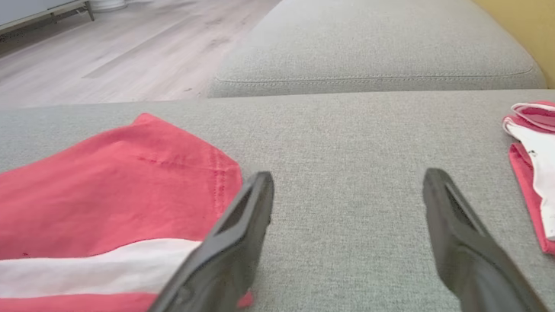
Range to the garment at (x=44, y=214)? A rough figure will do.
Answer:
I'd say 0.21 metres.
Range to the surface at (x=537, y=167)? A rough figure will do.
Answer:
I'd say 0.20 metres.
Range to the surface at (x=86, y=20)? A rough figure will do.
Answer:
I'd say 2.94 metres.
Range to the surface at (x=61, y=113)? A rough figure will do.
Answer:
I'd say 0.44 metres.
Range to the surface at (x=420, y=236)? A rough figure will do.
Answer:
I'd say 0.20 metres.
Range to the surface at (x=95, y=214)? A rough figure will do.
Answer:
I'd say 0.22 metres.
